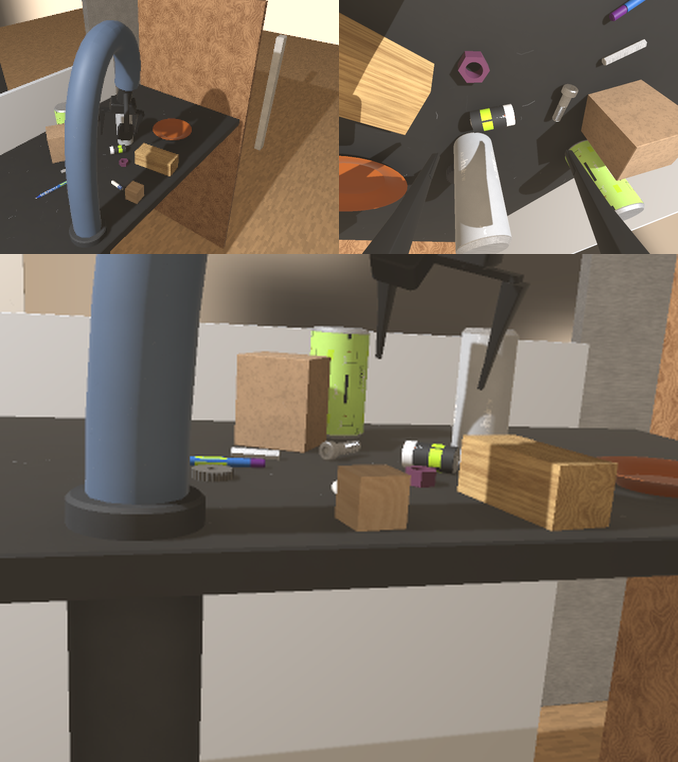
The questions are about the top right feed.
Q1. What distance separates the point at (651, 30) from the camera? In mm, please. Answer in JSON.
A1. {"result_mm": 198}

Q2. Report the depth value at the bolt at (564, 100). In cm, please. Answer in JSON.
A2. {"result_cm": 22.4}

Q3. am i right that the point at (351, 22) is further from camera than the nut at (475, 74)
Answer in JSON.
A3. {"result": false}

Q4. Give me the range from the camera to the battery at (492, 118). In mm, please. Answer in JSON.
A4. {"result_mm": 206}

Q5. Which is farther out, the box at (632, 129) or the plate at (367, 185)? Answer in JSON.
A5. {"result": "plate"}

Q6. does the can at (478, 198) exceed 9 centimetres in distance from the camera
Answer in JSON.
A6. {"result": true}

